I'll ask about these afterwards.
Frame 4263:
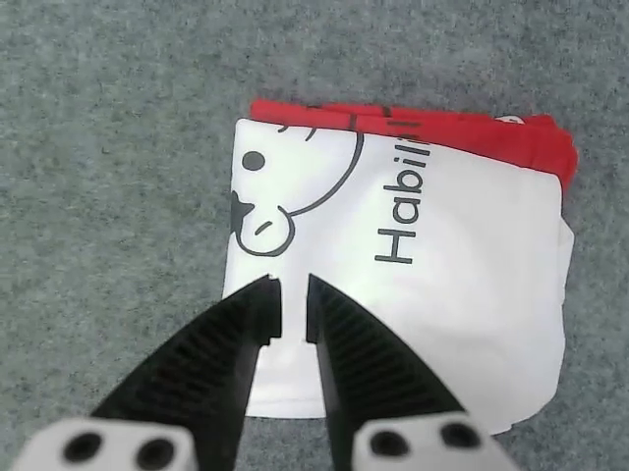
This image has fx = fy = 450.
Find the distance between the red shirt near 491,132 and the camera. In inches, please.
9.2 inches
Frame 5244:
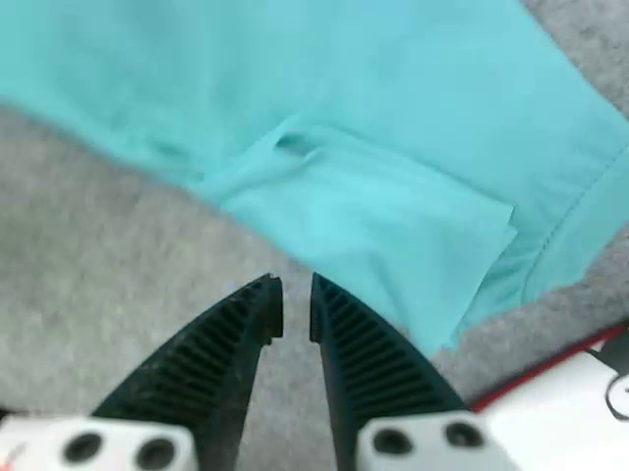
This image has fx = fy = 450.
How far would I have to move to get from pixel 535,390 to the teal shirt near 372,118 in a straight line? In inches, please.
5.9 inches
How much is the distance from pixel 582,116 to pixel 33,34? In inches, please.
8.6 inches
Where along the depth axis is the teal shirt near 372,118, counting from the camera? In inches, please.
7.2 inches
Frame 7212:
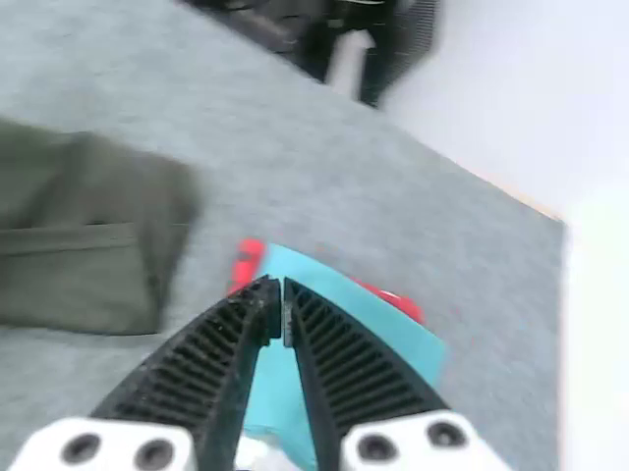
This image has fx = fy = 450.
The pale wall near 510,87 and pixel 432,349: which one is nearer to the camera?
Pixel 432,349
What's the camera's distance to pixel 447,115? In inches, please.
35.0 inches
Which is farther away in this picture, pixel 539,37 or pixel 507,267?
Pixel 539,37
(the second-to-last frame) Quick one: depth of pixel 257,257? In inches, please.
8.4 inches
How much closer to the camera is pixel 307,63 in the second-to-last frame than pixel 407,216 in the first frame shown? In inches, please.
1.8 inches
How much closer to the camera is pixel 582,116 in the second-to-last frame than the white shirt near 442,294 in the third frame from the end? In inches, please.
1.4 inches
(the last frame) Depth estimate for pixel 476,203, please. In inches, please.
19.7 inches
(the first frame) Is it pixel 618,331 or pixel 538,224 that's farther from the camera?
Pixel 618,331
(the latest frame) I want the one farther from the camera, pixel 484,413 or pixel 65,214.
Pixel 484,413
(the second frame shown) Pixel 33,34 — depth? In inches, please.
6.8 inches
